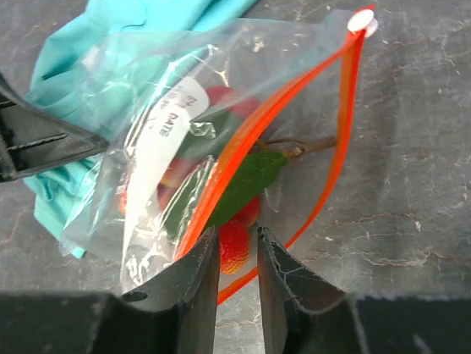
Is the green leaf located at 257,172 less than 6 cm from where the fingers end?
No
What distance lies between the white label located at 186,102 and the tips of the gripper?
8 cm
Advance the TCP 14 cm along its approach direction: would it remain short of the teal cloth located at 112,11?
Yes
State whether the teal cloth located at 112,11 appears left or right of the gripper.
Left
